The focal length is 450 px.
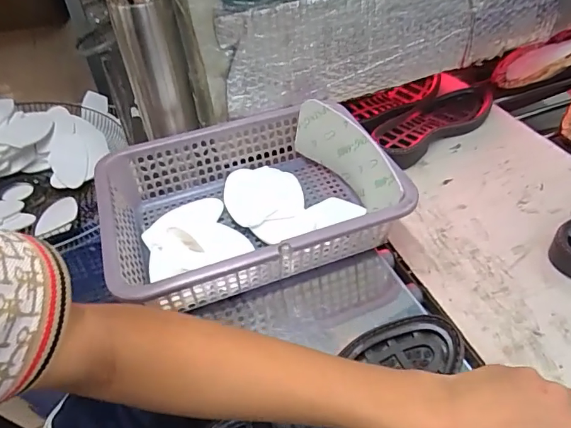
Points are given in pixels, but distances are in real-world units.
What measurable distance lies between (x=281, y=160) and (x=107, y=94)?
53.8 cm

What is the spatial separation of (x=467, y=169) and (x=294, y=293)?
1.081ft

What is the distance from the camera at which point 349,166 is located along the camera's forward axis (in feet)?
1.893

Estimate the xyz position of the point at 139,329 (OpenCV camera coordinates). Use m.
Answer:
(-0.096, 0.076, 0.302)

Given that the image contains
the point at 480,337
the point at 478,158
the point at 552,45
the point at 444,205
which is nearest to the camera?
the point at 480,337

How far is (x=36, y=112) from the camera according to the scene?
3.096 feet

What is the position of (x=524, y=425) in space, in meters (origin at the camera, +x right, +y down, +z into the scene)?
(0.148, 0.131, 0.279)

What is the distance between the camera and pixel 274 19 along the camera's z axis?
1.755 ft

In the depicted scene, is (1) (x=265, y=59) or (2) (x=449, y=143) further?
(2) (x=449, y=143)

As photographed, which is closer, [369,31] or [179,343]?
[179,343]

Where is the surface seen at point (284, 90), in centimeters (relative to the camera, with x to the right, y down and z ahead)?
(0.0, -16.4, 60.0)

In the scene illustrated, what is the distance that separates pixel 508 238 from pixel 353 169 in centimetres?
21.0

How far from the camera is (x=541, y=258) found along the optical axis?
20.97 inches

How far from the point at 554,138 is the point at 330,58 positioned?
37.8 centimetres

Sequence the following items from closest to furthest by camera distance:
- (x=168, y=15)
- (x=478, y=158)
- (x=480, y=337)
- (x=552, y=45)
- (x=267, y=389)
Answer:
(x=267, y=389), (x=480, y=337), (x=168, y=15), (x=478, y=158), (x=552, y=45)

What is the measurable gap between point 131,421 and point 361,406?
0.906 ft

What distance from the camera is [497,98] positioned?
0.779 m

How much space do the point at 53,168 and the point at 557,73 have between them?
929 mm

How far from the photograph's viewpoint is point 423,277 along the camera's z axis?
52.8 cm

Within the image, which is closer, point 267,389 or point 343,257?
point 267,389

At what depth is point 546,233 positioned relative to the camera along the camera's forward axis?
21.97 inches

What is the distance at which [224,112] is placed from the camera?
0.595m

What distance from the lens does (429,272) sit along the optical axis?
0.532m
